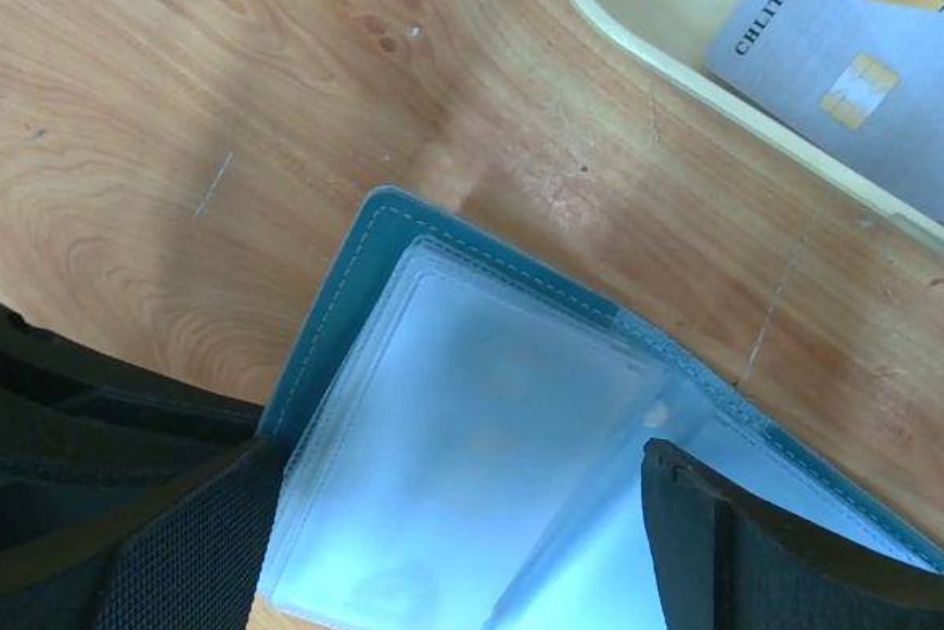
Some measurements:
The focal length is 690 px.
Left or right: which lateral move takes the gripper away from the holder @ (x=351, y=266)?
right

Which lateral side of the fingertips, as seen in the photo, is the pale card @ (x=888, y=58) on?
right

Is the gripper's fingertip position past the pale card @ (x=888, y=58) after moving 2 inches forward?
yep

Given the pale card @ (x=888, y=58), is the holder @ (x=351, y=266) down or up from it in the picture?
down

